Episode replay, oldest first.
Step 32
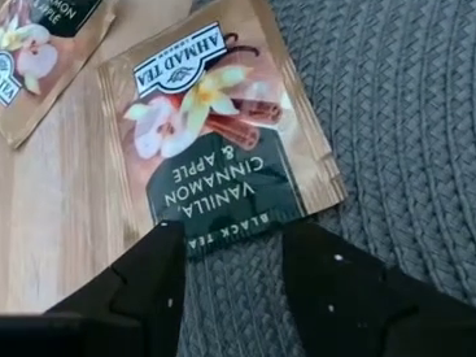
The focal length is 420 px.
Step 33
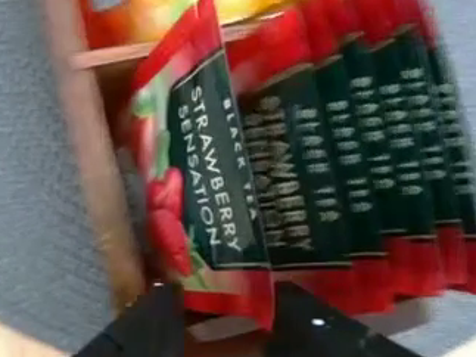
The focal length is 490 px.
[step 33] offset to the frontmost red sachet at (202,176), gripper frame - Left: 0.005 m, up: 0.028 m, back: 0.003 m.
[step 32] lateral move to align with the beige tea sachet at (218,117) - Left: 0.003 m.
